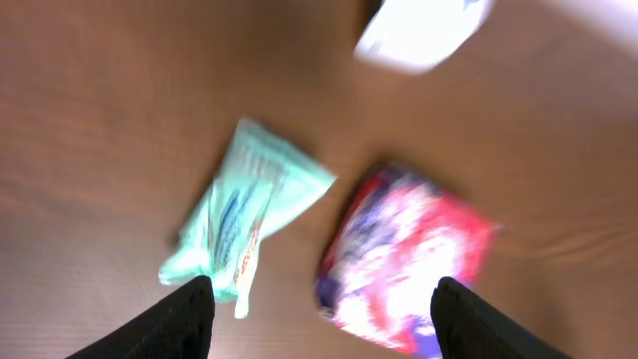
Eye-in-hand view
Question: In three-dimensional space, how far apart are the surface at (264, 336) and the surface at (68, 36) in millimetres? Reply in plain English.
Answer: The distance of the surface at (264, 336) from the surface at (68, 36) is about 252 millimetres.

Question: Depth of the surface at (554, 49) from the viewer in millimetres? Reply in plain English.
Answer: From the look of it, the surface at (554, 49) is 378 millimetres from the camera.

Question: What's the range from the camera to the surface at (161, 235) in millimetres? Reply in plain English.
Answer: The range from the camera to the surface at (161, 235) is 228 millimetres.

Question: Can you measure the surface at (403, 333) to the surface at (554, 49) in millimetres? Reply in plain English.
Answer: Measured point to point, the surface at (403, 333) and the surface at (554, 49) are 370 millimetres apart.

